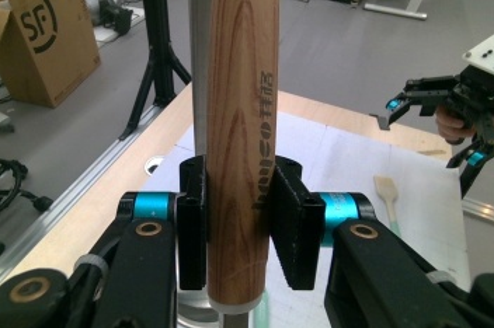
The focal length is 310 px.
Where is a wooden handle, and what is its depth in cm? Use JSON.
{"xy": [243, 32], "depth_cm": 8.1}
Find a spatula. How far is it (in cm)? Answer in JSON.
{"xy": [386, 188], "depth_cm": 52.1}
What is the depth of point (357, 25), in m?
2.374
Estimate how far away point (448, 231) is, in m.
0.473
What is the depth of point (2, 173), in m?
1.191
